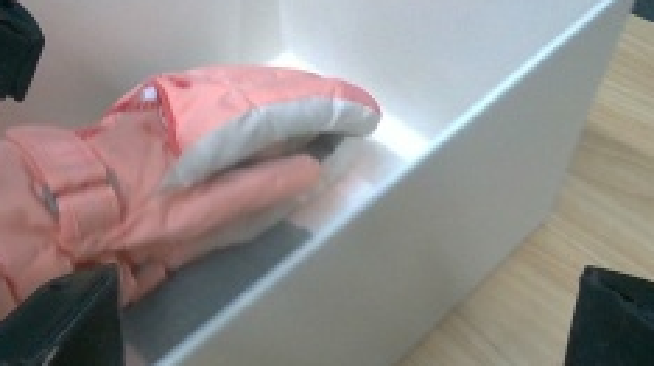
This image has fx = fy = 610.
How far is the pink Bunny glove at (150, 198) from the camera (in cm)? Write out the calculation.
Real size ≈ 7.3 cm
Edges: (118, 101), (174, 268)
Apparent size = √((174 − 118)² + (268 − 101)²) = 176 px
Depth = focal length × real size ÷ apparent size = 610 × 7.3 ÷ 176 = 25.3 cm
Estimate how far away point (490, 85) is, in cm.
29.7
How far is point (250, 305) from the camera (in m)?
0.155
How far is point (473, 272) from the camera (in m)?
0.286
